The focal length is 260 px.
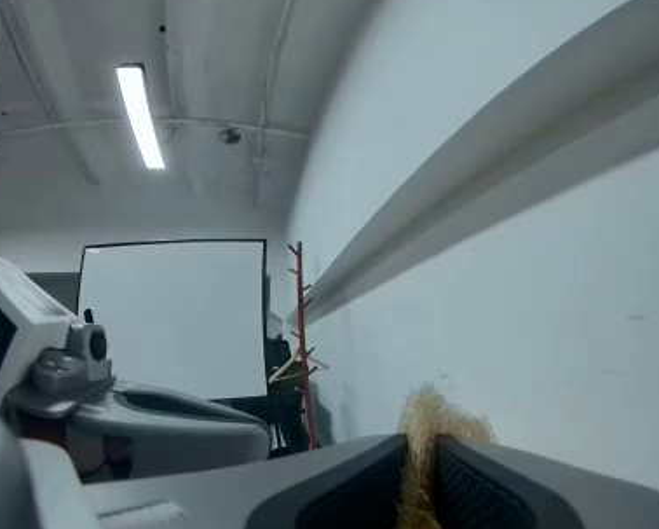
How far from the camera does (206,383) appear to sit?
1.343 meters

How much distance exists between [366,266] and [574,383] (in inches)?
39.33

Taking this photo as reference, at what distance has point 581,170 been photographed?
314 mm

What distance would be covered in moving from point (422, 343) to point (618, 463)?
0.615 metres

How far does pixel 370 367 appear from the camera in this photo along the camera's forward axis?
1158mm

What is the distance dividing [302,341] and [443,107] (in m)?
1.271

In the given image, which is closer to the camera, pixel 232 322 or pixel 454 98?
pixel 454 98

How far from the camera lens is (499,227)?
1.642ft

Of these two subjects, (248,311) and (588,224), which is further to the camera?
(248,311)

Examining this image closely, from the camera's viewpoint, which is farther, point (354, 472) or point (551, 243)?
point (551, 243)

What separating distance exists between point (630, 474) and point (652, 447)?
0.064 m

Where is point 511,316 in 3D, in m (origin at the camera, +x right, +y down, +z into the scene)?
(0.372, 0.103, 0.447)

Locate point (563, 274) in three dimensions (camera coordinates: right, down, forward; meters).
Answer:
(0.403, 0.006, 0.340)

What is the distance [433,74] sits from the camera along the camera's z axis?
55.1cm

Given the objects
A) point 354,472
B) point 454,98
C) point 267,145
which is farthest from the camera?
point 267,145

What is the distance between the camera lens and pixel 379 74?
0.912 m

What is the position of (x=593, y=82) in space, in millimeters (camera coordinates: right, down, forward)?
(399, -339, 257)

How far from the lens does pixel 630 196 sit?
0.228 meters

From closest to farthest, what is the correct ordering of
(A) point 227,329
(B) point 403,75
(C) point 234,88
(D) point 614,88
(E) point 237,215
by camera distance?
1. (D) point 614,88
2. (B) point 403,75
3. (A) point 227,329
4. (C) point 234,88
5. (E) point 237,215

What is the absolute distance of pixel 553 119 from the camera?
361mm

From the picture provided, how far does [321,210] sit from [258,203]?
242.2cm

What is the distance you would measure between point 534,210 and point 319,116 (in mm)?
1986

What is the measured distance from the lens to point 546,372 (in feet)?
1.137
